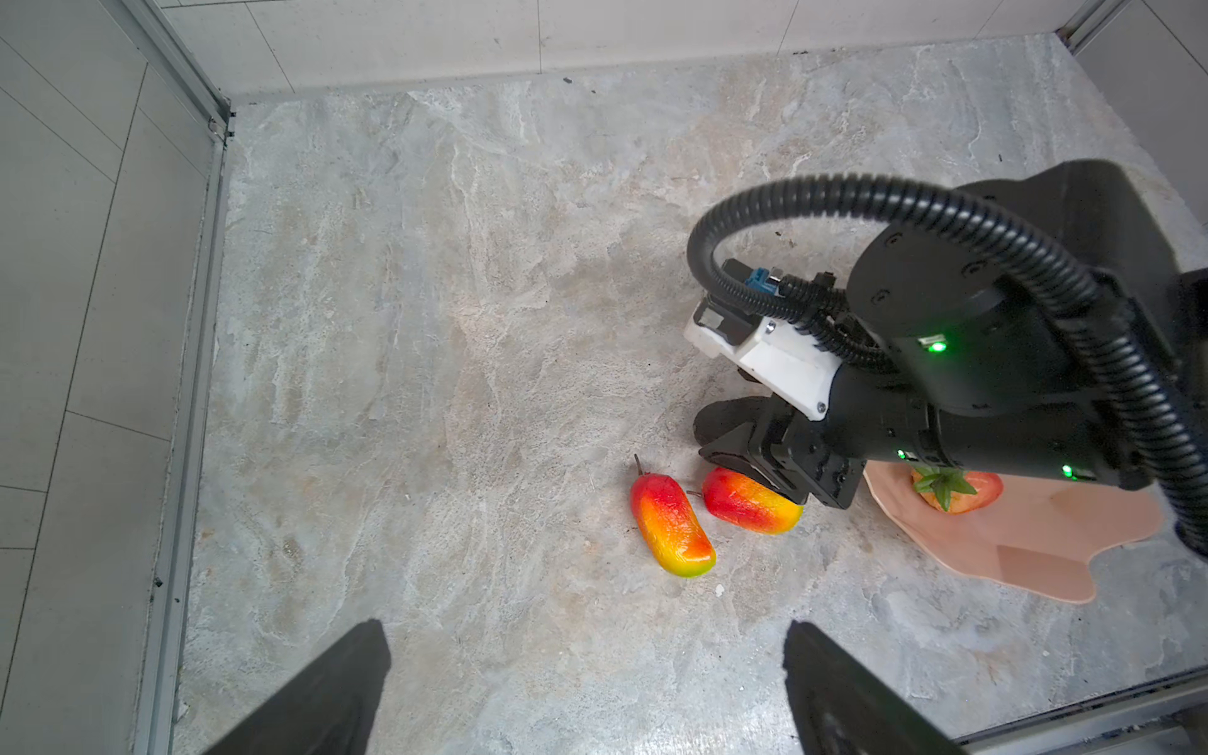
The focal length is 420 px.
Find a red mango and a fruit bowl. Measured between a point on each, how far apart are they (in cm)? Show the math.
Red mango: pixel (740, 501), depth ~ 33.8 cm
Fruit bowl: pixel (1029, 541), depth ~ 35.0 cm
Gap in the image plane ~ 24.7 cm
Depth gap = 35.0 - 33.8 = 1.2 cm
Distance = sqrt(gap in the image plane**2 + depth gap**2) = sqrt(24.7**2 + 1.2**2) = 24.7 cm
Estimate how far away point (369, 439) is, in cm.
36.9
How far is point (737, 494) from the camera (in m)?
0.34
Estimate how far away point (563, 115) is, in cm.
49.8
